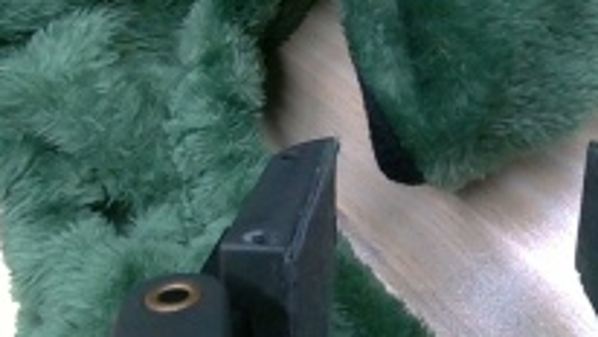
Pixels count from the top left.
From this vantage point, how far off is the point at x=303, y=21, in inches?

approx. 6.4 inches

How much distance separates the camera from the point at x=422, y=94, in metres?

approx. 0.108 metres

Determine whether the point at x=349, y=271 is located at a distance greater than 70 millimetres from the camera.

yes

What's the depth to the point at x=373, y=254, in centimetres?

approx. 13.1 centimetres

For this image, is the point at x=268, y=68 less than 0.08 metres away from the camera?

no

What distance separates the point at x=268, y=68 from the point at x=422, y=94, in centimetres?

approx. 5.9 centimetres

